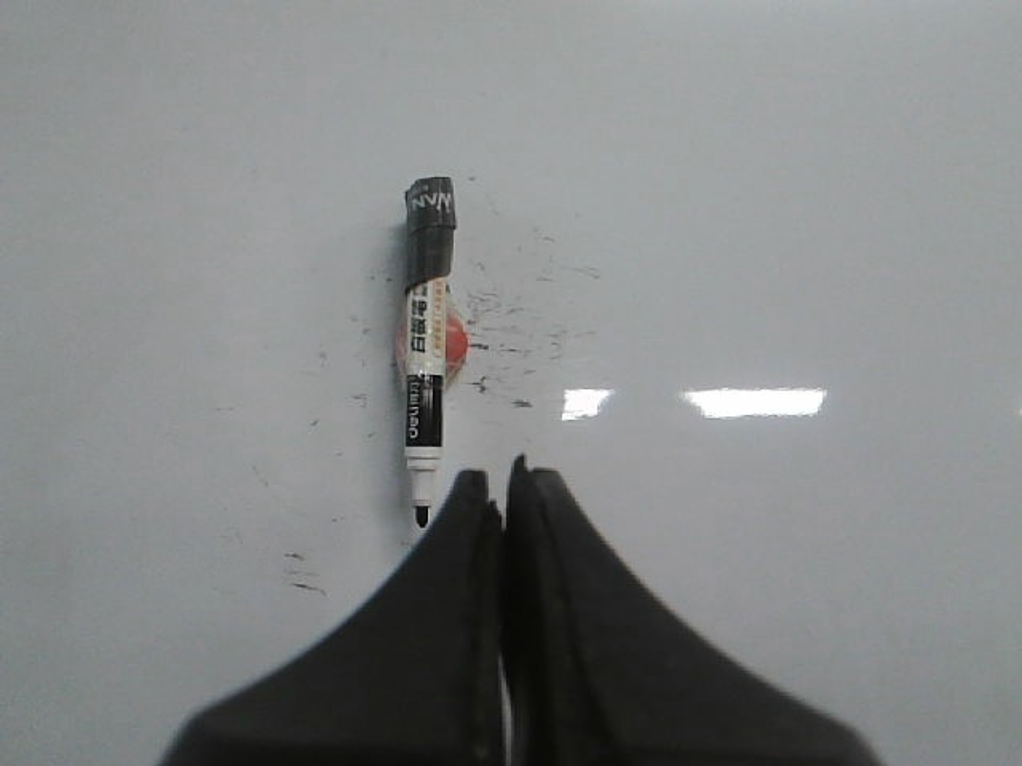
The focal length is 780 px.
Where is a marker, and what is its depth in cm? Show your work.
Position in the image: (423, 363)
Endpoints: (431, 179), (431, 505)
Size in the image = 505 − 179 = 326 px
True size ≈ 13.1 cm
Depth = focal length × true size / size in the image = 780 × 13.1 / 326 = 31.3 cm
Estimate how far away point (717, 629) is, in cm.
32.2
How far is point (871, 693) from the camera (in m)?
0.32
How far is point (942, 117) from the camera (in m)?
0.35
